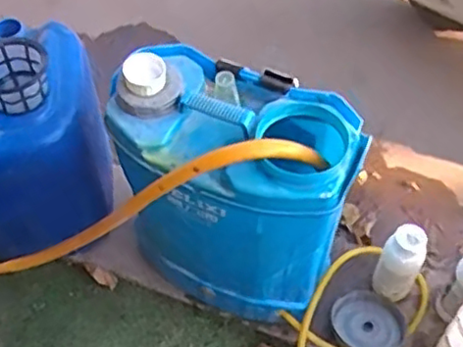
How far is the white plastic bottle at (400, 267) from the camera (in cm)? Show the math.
Endpoints: (415, 224), (385, 297)
Real size ≈ 14.3 cm
Apparent size = √((415 − 385)² + (297 − 224)²) = 79 px
Focal length ≈ 650 px
Distance from the camera = focal length × real size / apparent size = 650 × 14.3 / 79 = 117.7 cm
